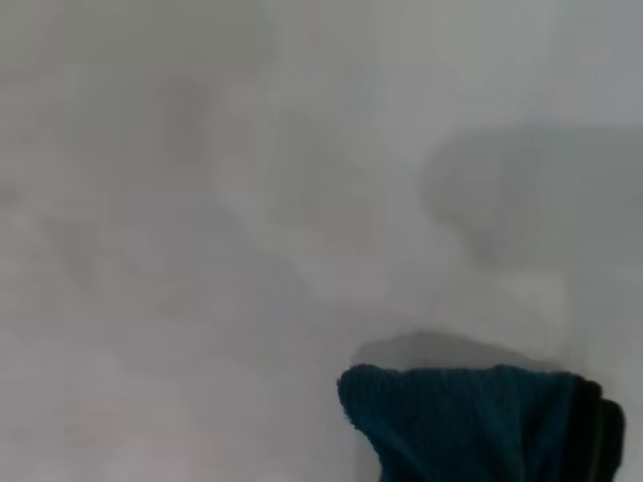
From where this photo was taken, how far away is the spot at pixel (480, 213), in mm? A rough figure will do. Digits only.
269
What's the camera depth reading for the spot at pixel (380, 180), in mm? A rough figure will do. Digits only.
267
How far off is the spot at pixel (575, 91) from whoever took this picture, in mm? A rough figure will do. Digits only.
275
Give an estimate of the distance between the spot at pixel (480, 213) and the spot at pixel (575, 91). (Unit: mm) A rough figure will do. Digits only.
70
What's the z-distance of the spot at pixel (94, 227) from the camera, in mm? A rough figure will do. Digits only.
269
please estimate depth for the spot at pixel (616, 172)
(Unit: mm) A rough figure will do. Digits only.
272
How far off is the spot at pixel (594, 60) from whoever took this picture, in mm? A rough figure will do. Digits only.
277
